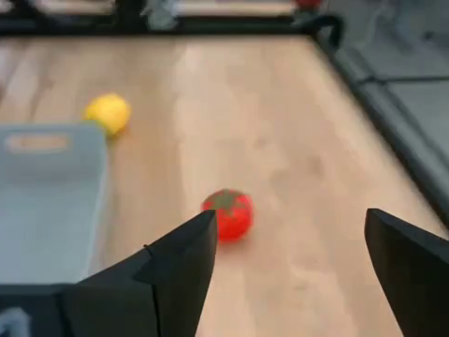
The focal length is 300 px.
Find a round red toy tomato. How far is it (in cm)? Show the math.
Pixel: (227, 201)
Endpoints: (219, 191), (242, 234)
Apparent size = √((242 - 219)² + (234 - 191)²) = 49 px
Physical size ≈ 4.8 cm
Depth = focal length × physical size / apparent size = 300 × 4.8 / 49 = 29.4 cm
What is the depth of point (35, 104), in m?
0.428
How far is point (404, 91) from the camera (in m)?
2.335
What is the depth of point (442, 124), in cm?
211.1
